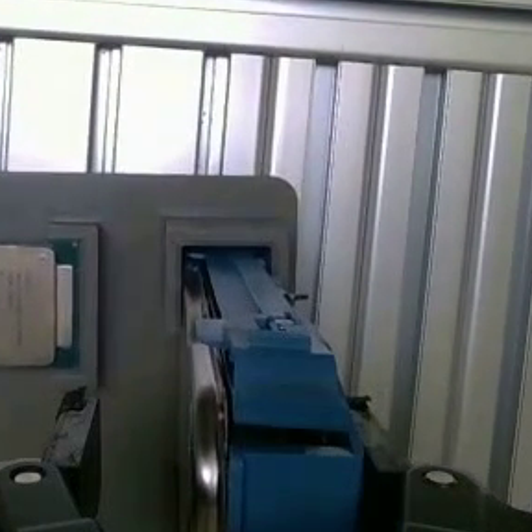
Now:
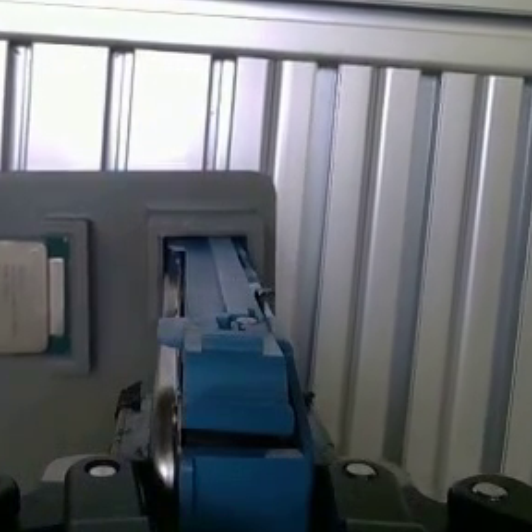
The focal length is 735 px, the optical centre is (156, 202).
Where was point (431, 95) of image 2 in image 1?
[435, 93]
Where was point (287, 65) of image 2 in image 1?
[284, 62]
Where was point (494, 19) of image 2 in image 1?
[501, 13]
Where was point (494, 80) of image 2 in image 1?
[501, 78]
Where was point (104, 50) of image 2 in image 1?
[90, 47]
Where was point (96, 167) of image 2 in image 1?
[83, 168]
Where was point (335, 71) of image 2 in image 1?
[334, 68]
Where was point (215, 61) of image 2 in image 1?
[207, 58]
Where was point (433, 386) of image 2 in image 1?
[438, 400]
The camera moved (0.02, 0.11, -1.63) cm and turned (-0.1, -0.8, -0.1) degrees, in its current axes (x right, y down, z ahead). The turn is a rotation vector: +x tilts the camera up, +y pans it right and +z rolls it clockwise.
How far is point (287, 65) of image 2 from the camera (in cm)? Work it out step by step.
In image 1: (284, 62)
Lens distortion: small
With the camera's turn undone = (284, 62) rotated by (0.1, 0.8, 0.1) degrees = (295, 61)
Shift in x = 295 - 287 = 8 px, too small to triangulate
Depth ≈ 29.1 cm
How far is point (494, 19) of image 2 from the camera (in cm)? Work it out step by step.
In image 1: (501, 13)
Lens distortion: small
With the camera's turn undone = (501, 13) rotated by (0.1, 0.8, 0.1) degrees = (514, 11)
Shift in x = 514 - 494 = 20 px
Pixels from centre = 514 - 156 = 358 px
Depth = (focal length × move right - pixels from centre × move ahead) / shift = (735 × 0.02 - 358 × (-1.63)) / 20 = (14.7 - (-583.54)) / 20 = 598.24 / 20 = 29.9 cm
